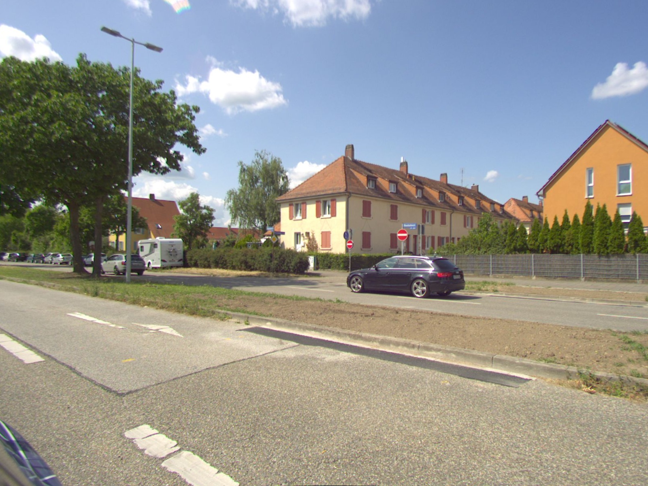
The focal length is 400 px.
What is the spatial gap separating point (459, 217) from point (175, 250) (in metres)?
31.8

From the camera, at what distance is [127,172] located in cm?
2051

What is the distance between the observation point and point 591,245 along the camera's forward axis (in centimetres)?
1843

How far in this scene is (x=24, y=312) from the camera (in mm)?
10417

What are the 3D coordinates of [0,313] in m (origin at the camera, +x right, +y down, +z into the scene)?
(-8.14, 1.72, 10.43)

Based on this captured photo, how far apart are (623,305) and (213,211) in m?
34.0

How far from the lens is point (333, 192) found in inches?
1344

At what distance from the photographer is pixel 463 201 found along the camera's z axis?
5001 centimetres

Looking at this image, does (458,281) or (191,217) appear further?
(191,217)

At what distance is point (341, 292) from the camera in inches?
643

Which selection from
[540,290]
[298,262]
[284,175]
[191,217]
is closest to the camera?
[540,290]

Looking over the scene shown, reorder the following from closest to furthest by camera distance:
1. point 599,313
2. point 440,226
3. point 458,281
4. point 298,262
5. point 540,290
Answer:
point 599,313, point 458,281, point 540,290, point 298,262, point 440,226

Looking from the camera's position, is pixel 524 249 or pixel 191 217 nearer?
pixel 524 249

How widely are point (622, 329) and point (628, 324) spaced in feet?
2.27

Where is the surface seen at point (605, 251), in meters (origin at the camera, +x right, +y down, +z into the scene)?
(12.76, 0.36, 17.95)

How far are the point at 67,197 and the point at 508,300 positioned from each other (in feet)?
75.8

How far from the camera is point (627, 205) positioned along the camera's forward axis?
95.4ft

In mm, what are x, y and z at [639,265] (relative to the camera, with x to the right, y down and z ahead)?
(13659, 964, 17101)

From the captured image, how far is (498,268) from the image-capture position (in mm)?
21518

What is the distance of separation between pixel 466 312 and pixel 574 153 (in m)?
28.1

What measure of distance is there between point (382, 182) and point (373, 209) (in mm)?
4387

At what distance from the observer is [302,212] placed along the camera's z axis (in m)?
37.1

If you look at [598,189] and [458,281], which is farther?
[598,189]
